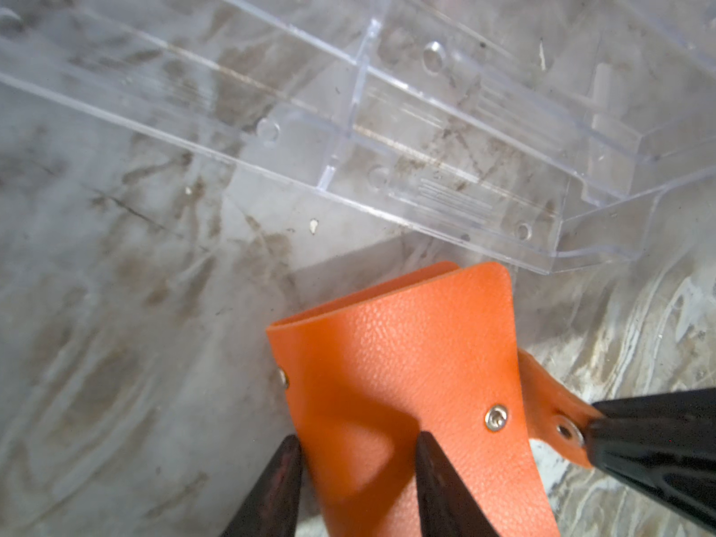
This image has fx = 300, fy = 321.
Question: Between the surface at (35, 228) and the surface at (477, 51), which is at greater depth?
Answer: The surface at (477, 51).

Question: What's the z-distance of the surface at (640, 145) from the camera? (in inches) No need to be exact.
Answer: 6 in.

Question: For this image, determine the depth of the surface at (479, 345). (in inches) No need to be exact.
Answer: 4 in.

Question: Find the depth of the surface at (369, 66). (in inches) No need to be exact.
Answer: 4 in.

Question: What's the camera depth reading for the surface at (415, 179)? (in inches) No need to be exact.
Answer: 4 in.

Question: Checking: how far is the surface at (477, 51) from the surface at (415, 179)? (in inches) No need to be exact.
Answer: 2 in.

